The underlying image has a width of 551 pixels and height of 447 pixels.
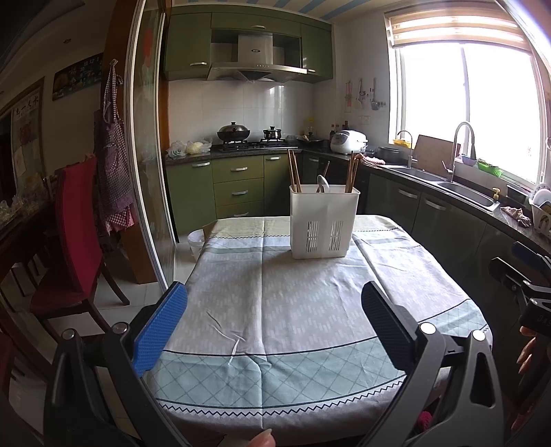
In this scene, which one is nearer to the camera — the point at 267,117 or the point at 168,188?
the point at 168,188

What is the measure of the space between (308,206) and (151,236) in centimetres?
81.9

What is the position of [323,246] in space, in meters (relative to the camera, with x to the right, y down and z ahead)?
(0.110, 0.046, 0.458)

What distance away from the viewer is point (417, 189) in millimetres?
902

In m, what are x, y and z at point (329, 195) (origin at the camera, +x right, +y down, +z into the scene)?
(0.107, -0.058, 0.402)

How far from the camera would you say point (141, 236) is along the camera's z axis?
3.934 feet

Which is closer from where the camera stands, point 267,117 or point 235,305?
point 235,305

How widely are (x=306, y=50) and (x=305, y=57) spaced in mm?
98

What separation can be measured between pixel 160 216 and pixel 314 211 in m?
1.21

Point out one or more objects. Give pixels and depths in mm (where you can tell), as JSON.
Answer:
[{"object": "white spoon", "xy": [323, 182], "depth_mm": 445}, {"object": "table", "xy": [310, 309], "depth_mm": 336}, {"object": "wall poster", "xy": [26, 103]}, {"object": "white rice cooker", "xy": [348, 141], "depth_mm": 1574}, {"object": "range hood", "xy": [257, 71], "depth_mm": 1610}, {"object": "white utensil holder", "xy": [324, 224], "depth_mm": 432}]

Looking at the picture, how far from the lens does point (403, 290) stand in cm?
35.8

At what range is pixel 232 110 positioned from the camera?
2.02 metres

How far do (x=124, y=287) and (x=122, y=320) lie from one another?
34.6cm

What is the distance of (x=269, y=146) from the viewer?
192.2cm

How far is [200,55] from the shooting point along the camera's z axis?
1350 mm

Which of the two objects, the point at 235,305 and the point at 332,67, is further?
the point at 332,67

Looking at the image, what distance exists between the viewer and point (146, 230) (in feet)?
2.77

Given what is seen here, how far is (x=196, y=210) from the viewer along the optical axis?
1821mm
